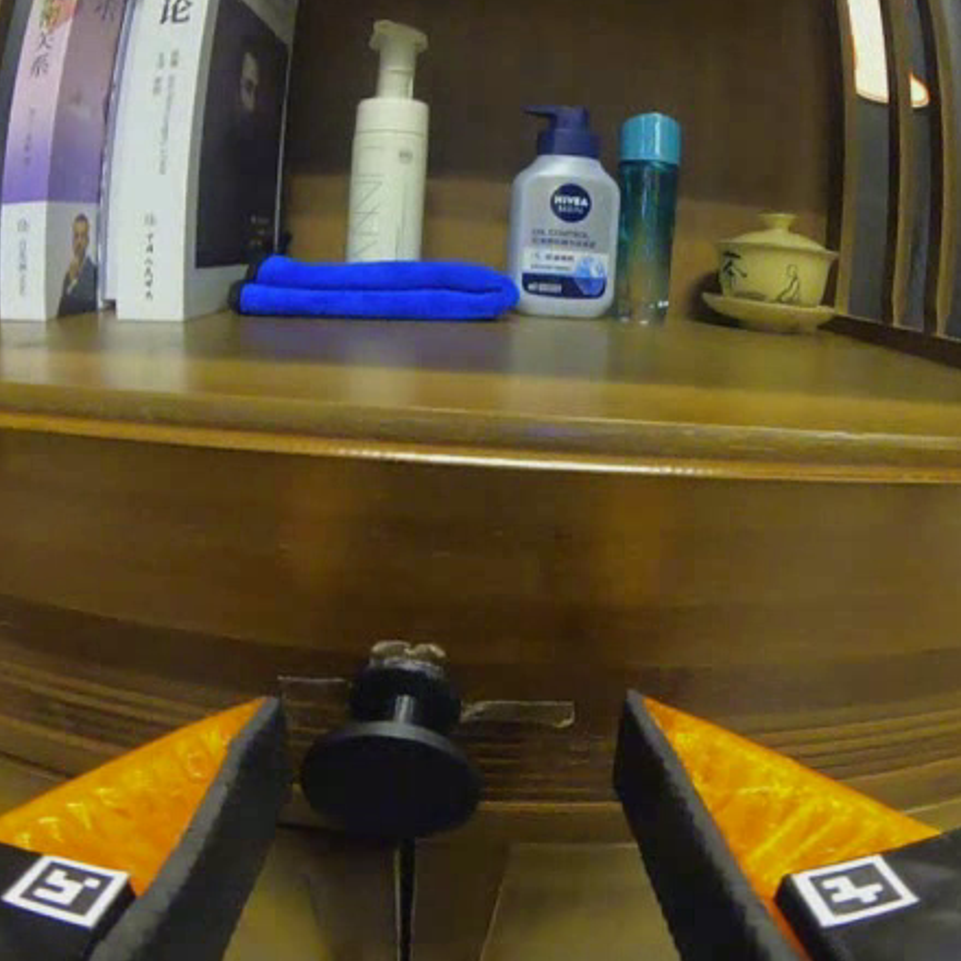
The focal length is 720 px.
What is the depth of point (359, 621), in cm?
16.9
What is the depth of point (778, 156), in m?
0.455
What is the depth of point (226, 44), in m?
0.288
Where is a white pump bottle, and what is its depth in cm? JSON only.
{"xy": [387, 121], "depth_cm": 36.5}
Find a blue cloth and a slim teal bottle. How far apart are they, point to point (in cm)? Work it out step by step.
Blue cloth: at (387, 274), depth ≈ 33.8 cm
Slim teal bottle: at (649, 143), depth ≈ 36.9 cm
Difference in the image plane ≈ 17.5 cm
Depth difference = 36.9 − 33.8 = 3.1 cm
Total distance = √(difference in the image plane² + depth difference²) = √(17.5² + 3.1²) = 17.8 cm
